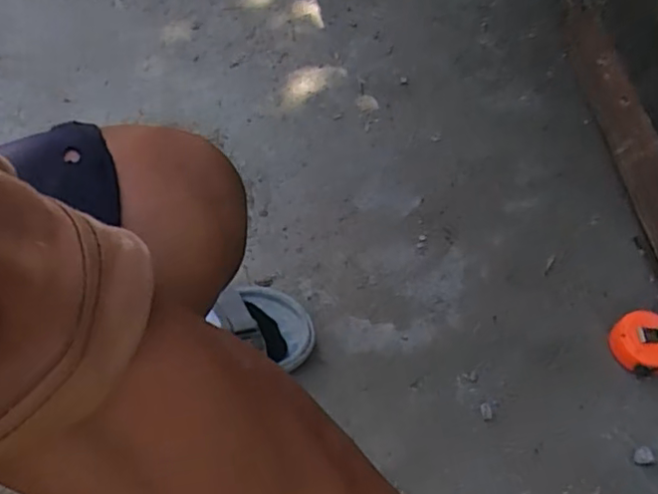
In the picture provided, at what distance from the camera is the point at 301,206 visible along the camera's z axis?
30.94 inches

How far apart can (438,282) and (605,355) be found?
0.676 feet

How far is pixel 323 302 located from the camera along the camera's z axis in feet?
2.355

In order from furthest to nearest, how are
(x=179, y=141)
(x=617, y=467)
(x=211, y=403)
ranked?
(x=617, y=467), (x=179, y=141), (x=211, y=403)

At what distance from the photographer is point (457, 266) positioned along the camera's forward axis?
758 mm

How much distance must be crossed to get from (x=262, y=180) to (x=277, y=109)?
0.418 ft

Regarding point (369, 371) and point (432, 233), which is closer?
point (369, 371)

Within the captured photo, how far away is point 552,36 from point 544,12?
7.7 centimetres

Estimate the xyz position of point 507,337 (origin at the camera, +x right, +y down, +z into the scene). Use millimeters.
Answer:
(204, 103, 701)

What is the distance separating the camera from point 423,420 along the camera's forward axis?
0.656 metres

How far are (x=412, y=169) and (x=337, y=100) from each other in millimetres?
160

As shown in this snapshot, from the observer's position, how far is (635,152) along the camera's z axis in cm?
80.4

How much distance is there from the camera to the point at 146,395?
0.588 ft

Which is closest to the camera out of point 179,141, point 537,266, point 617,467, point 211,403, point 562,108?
point 211,403

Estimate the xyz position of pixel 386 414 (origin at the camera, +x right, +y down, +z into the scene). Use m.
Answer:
(0.062, 0.179, 0.657)

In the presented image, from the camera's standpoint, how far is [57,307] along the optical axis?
15.9 cm

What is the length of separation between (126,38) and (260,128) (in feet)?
0.973

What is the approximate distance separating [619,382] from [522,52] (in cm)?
52.4

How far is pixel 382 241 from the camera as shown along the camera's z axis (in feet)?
2.517

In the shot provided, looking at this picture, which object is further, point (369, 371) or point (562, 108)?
point (562, 108)

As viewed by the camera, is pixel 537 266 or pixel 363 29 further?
pixel 363 29

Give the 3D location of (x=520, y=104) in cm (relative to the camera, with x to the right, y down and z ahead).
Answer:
(28.0, -20.9, 89.9)

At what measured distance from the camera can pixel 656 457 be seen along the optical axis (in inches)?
25.25
